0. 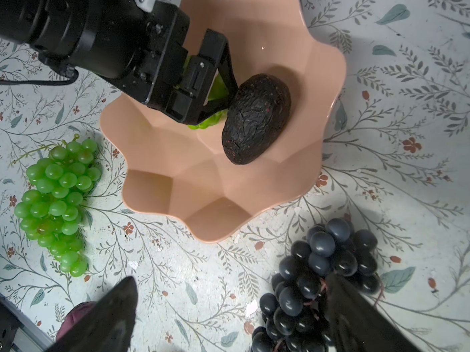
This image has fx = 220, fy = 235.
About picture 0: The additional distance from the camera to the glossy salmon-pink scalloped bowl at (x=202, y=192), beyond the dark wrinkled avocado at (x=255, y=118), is 4.6 centimeters.
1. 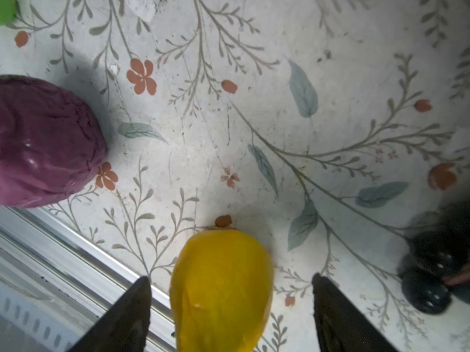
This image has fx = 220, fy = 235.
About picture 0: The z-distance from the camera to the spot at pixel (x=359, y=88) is 23.6 centimeters.
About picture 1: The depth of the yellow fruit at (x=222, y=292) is 9.4 centimeters.
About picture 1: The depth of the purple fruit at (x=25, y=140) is 9.3 centimeters.
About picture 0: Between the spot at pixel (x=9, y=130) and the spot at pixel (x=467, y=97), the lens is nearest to the spot at pixel (x=467, y=97).
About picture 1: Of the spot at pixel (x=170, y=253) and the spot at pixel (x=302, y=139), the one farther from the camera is the spot at pixel (x=170, y=253).
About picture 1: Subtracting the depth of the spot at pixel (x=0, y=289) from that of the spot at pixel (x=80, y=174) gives -9.2 centimeters.
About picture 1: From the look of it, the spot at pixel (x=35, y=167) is 9.3 centimeters from the camera.
